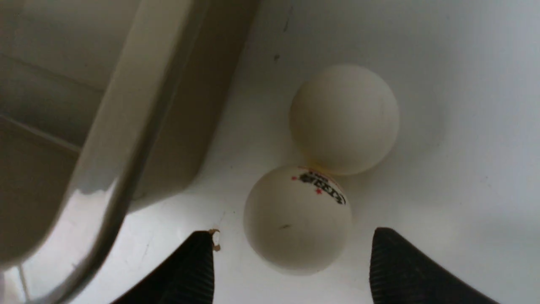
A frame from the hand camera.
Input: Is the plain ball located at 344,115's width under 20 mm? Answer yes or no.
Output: no
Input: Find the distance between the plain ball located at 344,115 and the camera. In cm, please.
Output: 13.1 cm
